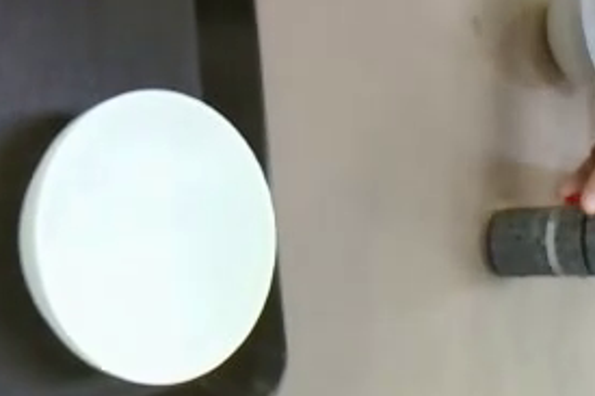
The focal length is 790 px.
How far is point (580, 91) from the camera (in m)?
0.714
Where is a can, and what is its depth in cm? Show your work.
Position in the image: (531, 243)
Opposite edges: (569, 206), (569, 275)
Span in the image = 275 - 206 = 69 px
Real span: about 4.8 cm
Distance = focal length * real span / span in the image = 790 * 4.8 / 69 = 55.0 cm
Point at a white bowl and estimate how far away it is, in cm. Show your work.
Position in the image: (146, 228)
Opposite edges: (148, 91), (148, 384)
Span in the image = 384 - 91 = 293 px
Real span: about 11.0 cm
Distance = focal length * real span / span in the image = 790 * 11.0 / 293 = 29.7 cm
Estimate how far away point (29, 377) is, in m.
0.299
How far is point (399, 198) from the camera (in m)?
0.496
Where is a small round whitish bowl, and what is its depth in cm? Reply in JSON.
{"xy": [578, 7], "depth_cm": 60.6}
